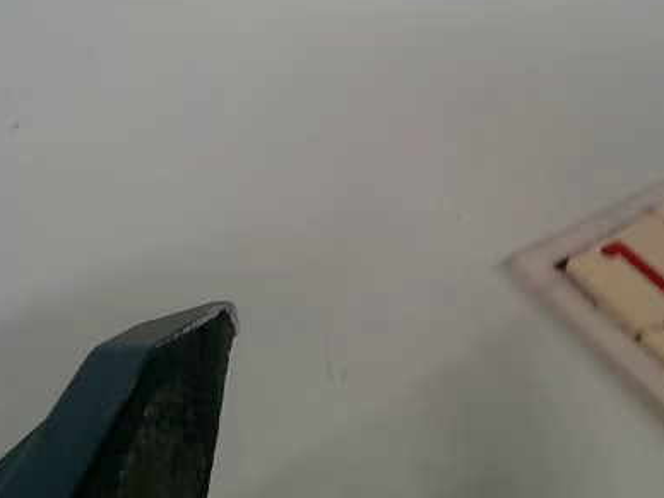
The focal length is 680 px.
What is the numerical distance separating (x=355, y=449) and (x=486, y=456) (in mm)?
27

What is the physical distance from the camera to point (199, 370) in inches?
3.52

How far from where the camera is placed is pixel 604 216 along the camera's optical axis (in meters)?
0.183

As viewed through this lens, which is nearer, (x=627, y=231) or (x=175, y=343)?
(x=175, y=343)

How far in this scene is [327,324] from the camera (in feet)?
0.522

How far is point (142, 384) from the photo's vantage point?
0.072 meters

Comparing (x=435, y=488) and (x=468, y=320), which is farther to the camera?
(x=468, y=320)

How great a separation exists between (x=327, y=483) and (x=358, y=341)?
0.118ft

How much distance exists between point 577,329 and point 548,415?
2.5 cm

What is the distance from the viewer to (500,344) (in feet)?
0.509

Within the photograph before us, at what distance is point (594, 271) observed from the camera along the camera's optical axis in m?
0.166

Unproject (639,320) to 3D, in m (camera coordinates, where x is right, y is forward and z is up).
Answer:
(0.073, 0.154, -0.017)

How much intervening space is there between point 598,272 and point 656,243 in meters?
0.021

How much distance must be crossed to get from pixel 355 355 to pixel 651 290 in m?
0.075

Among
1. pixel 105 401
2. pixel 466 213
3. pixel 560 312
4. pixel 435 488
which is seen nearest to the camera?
pixel 105 401

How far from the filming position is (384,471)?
132 mm

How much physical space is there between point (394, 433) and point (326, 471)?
0.054 ft

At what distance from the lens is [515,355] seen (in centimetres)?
15.3

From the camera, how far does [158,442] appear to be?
7.4cm

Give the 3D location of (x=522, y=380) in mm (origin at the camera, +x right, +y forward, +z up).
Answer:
(43, 148, -30)

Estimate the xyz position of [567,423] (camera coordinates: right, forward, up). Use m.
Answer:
(0.050, 0.140, -0.038)

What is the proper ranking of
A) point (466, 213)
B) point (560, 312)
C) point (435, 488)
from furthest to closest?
point (466, 213) > point (560, 312) > point (435, 488)
